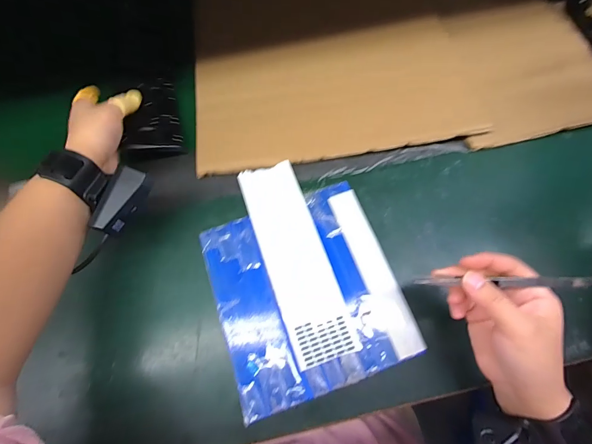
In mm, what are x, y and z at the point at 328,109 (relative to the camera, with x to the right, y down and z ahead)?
(44, -154, 432)

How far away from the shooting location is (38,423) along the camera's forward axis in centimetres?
30.5

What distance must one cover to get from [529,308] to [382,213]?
0.566 ft

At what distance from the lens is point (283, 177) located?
0.395 m

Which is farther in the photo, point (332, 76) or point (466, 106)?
point (332, 76)

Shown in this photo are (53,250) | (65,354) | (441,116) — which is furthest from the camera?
(441,116)

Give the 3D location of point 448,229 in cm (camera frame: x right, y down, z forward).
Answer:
(18.1, 0.9, 37.8)

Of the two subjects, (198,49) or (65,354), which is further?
(198,49)

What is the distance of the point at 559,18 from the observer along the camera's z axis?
0.500m

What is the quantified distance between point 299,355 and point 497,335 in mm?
177

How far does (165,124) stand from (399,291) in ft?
1.172

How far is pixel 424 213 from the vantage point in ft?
1.273

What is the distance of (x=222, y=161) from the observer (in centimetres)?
40.9

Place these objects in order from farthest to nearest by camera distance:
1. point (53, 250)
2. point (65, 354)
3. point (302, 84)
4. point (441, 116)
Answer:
point (302, 84)
point (441, 116)
point (65, 354)
point (53, 250)

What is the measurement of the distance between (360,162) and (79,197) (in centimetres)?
30.9

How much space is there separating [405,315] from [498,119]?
284 mm

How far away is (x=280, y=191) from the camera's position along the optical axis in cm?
38.7

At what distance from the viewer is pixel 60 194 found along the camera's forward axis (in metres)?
0.273

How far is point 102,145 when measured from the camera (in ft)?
1.052

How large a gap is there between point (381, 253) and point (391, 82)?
24.8 centimetres

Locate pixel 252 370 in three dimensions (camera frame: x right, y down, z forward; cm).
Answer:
(-4.4, 14.9, 32.3)

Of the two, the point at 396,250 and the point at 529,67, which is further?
the point at 529,67

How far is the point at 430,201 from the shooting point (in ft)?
1.291
